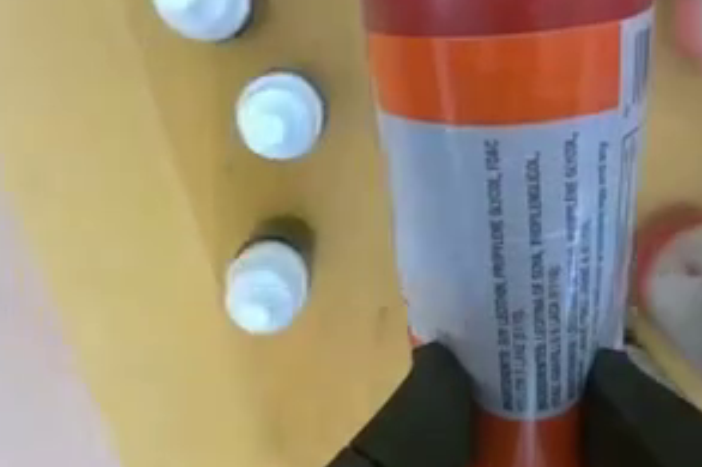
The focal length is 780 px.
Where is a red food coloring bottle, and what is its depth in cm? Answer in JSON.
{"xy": [506, 168], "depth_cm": 8.8}
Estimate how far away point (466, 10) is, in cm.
8.3
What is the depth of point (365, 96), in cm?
19.5
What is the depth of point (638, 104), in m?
0.09
